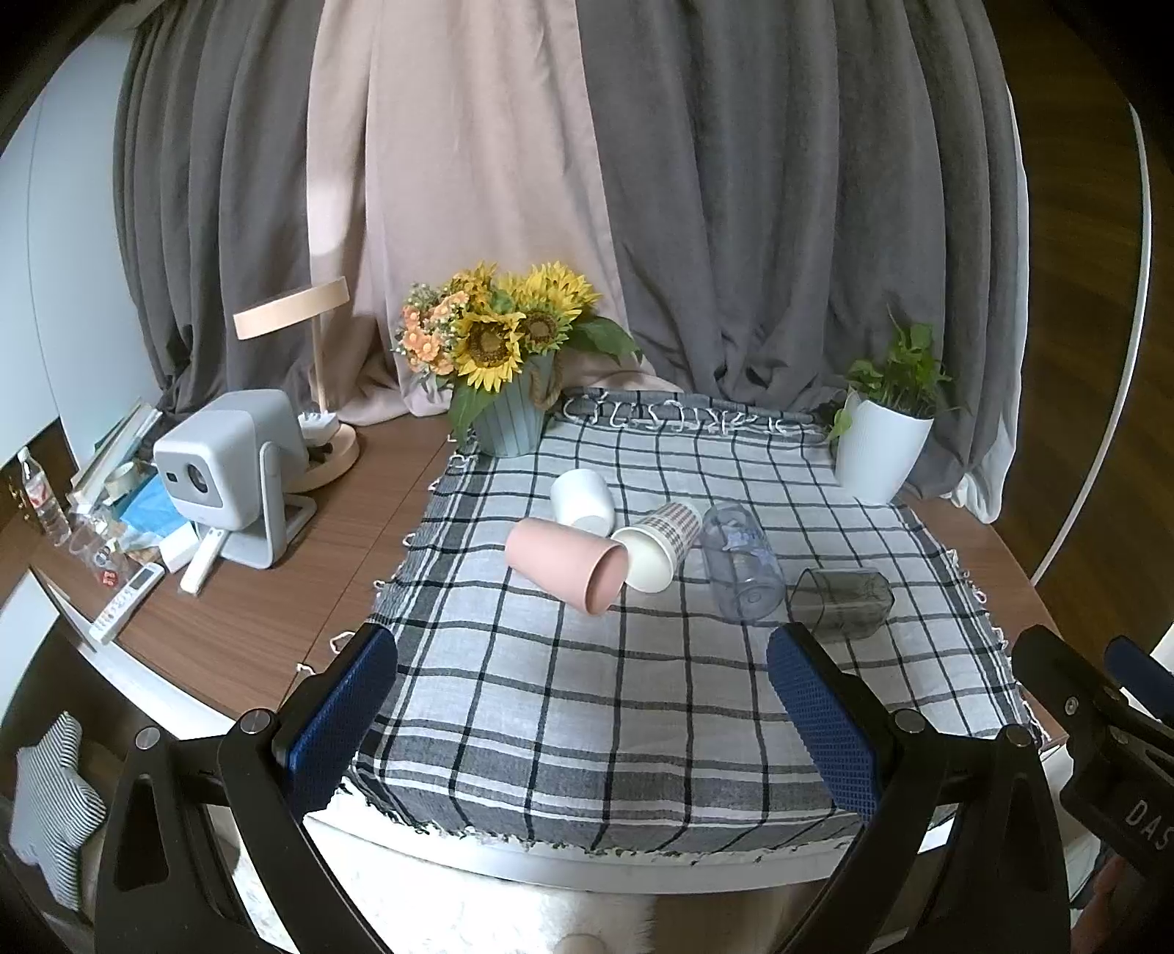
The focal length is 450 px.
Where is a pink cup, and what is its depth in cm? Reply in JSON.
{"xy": [580, 568], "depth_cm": 38.3}
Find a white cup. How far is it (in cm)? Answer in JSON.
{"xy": [580, 498], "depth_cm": 47.6}
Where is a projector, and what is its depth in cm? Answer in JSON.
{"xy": [226, 465], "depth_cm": 35.7}
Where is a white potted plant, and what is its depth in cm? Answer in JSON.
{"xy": [882, 425], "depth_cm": 49.3}
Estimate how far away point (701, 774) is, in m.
0.285
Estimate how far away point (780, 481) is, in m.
0.608
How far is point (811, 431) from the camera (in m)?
0.694
